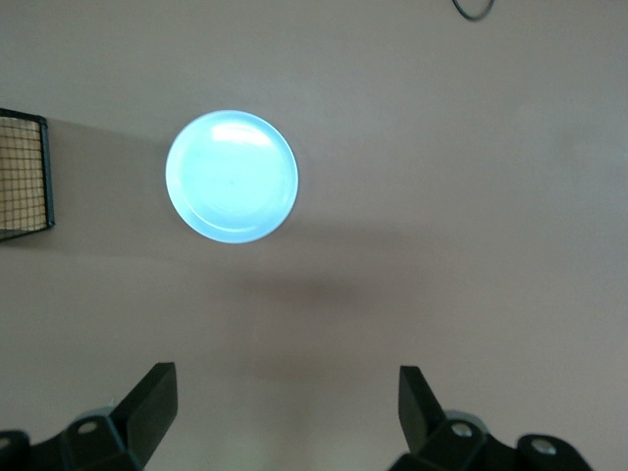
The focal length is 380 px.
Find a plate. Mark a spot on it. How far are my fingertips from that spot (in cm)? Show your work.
Where the fingertips would meet: pixel (291, 375), depth ~ 16.4 cm
Plate: pixel (232, 176), depth ~ 55.3 cm
Forward = object depth - fingertip depth = 55.3 - 16.4 = 38.9 cm
Right of the fingertips ~ -11.2 cm
Down from the fingertips ~ -14.8 cm
Distance = sqrt(forward**2 + right**2 + down**2) = sqrt(38.9**2 + (-11.2)**2 + (-14.8)**2) = 43.1 cm
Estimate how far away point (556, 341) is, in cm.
63.6
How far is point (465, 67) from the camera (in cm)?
54.0
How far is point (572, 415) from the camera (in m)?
0.667
